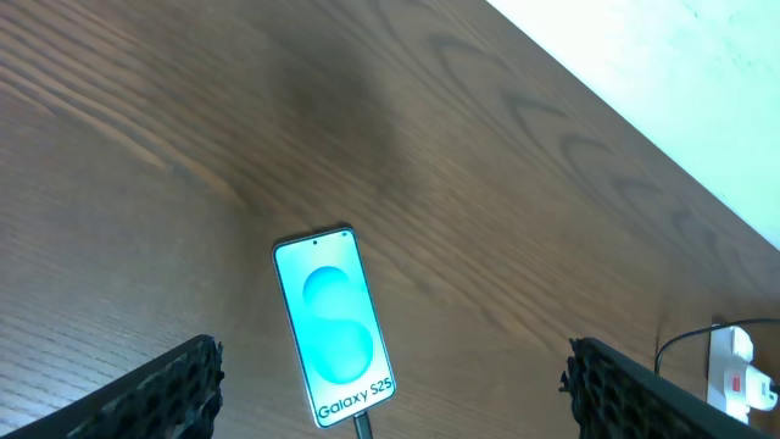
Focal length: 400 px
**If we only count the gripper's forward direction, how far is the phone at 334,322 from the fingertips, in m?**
~0.18 m

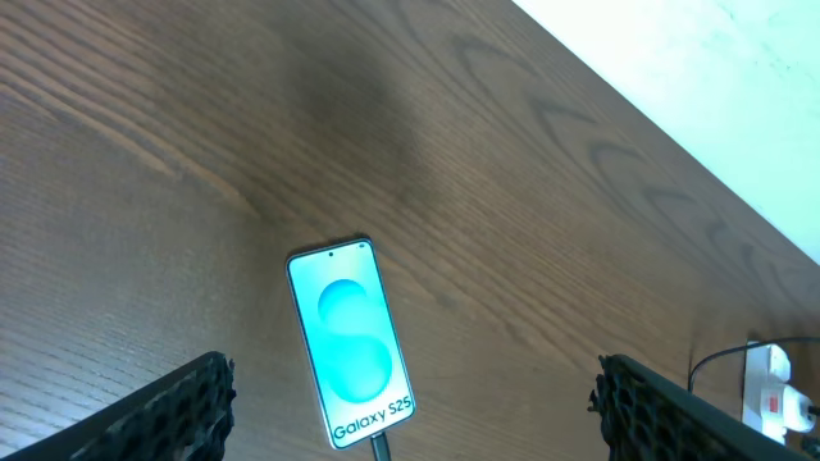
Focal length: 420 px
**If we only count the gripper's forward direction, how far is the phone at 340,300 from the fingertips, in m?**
~0.19 m

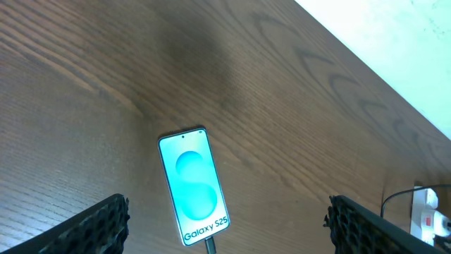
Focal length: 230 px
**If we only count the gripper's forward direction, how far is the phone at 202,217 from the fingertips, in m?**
~0.15 m

